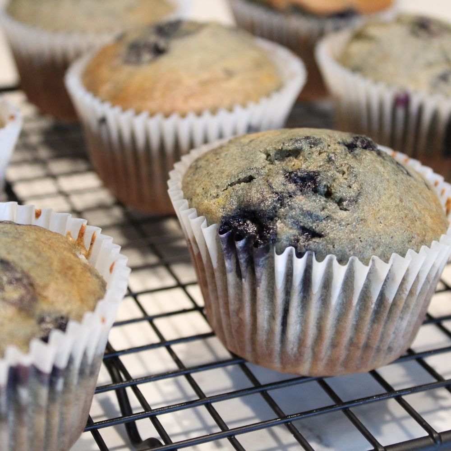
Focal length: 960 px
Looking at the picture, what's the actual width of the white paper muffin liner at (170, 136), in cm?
6.5 cm.
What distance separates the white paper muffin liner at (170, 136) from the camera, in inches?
10.9 in.
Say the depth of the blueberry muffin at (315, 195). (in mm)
221 mm.
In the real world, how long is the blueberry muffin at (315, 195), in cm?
6.1 cm.
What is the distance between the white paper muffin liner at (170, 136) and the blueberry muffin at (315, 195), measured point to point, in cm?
6.9 cm.
